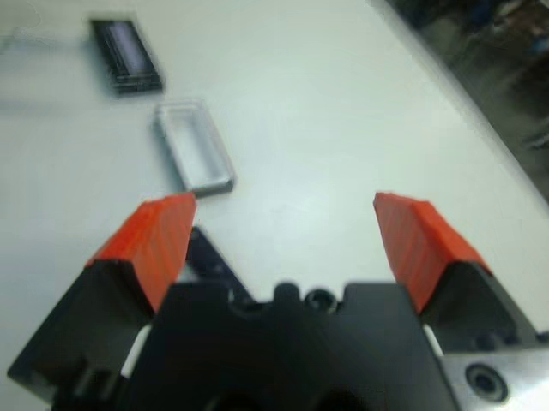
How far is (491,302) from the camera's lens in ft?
0.206

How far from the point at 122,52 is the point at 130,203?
171 millimetres

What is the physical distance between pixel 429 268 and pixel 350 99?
401 mm

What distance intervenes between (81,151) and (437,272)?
30.0 centimetres

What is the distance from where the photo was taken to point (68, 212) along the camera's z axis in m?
0.217

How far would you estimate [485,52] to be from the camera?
2.691 metres

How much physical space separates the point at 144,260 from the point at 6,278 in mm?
202

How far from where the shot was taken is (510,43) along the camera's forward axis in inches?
100.50

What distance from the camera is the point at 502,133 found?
7.403 feet

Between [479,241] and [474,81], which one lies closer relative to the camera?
[479,241]

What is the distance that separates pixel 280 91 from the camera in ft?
1.212

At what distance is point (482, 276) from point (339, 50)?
0.523 metres

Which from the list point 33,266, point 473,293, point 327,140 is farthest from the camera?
point 327,140

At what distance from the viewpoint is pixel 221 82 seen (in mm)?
338

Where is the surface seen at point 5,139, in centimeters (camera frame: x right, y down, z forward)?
(-25.1, -7.4, 22.2)

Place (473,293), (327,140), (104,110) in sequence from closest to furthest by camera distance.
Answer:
(473,293)
(104,110)
(327,140)

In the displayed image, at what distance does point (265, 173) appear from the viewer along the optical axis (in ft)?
0.989

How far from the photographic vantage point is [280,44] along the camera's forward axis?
0.417 meters

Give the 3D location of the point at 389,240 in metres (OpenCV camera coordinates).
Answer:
(0.045, 0.008, 0.108)

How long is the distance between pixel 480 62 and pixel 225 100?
3.625 meters

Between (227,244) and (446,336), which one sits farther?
(227,244)

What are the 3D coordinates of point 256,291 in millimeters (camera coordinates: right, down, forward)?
(-25, 66, 242)

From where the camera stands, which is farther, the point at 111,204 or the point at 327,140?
the point at 327,140
